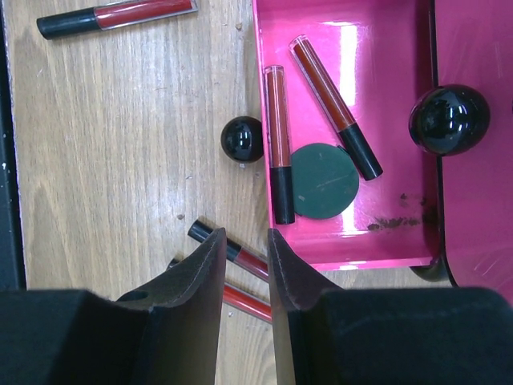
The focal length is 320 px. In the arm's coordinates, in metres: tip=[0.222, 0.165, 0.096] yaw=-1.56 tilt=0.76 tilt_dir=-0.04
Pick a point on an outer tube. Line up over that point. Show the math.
Outer tube: pixel (282, 196)
Where the gripper would land: (245, 207)
Error right in the picture: about 0.025 m
Error up in the picture: about 0.011 m
Picture right, in the arm's axes = (cos(yaw), sin(yaw)) = (cos(-1.56), sin(-1.56)) = (0.011, -1.000)
Picture up, in the arm's axes = (-sin(yaw), cos(yaw)) = (1.000, 0.011)
Move = error right * picture right + error up * picture up = 0.025 * (0.011, -1.000) + 0.011 * (1.000, 0.011) = (0.011, -0.025) m
New position = tip + move = (0.222, 0.165) + (0.011, -0.025) = (0.233, 0.140) m
Distance to move = sqrt(0.011^2 + (-0.025)^2) = 0.027 m
Already lined up (within 0.02 m)? 0.027 >= 0.02, so no
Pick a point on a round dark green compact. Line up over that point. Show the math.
Round dark green compact: pixel (325, 174)
Where the gripper would land: (245, 207)
Error right in the picture: about 0.054 m
Error up in the picture: about 0.024 m
Picture right, in the arm's axes = (cos(yaw), sin(yaw)) = (cos(-1.56), sin(-1.56)) = (0.011, -1.000)
Picture up, in the arm's axes = (-sin(yaw), cos(yaw)) = (1.000, 0.011)
Move = error right * picture right + error up * picture up = 0.054 * (0.011, -1.000) + 0.024 * (1.000, 0.011) = (0.025, -0.054) m
New position = tip + move = (0.222, 0.165) + (0.025, -0.054) = (0.247, 0.111) m
Distance to move = sqrt(0.025^2 + (-0.054)^2) = 0.060 m
Already lined up (within 0.02 m)? 0.060 >= 0.02, so no
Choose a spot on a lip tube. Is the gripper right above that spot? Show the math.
Lip tube: pixel (342, 120)
Where the gripper would land: (245, 207)
Error right in the picture: about 0.065 m
Error up in the picture: about 0.059 m
Picture right, in the arm's axes = (cos(yaw), sin(yaw)) = (cos(-1.56), sin(-1.56)) = (0.011, -1.000)
Picture up, in the arm's axes = (-sin(yaw), cos(yaw)) = (1.000, 0.011)
Move = error right * picture right + error up * picture up = 0.065 * (0.011, -1.000) + 0.059 * (1.000, 0.011) = (0.060, -0.064) m
New position = tip + move = (0.222, 0.165) + (0.060, -0.064) = (0.282, 0.101) m
Distance to move = sqrt(0.060^2 + (-0.064)^2) = 0.088 m
Lined up (within 0.02 m)? 0.088 >= 0.02, so no
